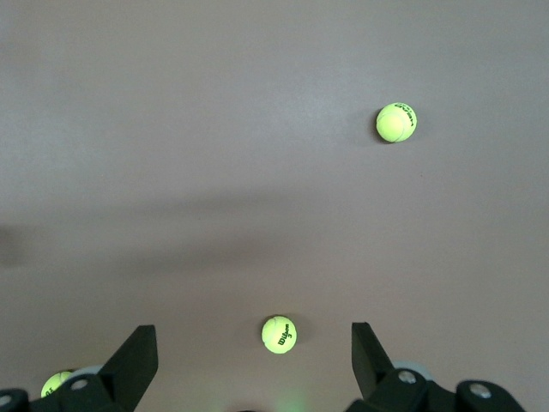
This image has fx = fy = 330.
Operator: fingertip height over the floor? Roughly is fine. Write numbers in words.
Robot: Forty-eight centimetres.
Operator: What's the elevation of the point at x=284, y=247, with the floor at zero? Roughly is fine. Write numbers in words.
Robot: Zero centimetres.
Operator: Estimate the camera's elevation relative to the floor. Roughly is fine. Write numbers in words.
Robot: Sixty-three centimetres.
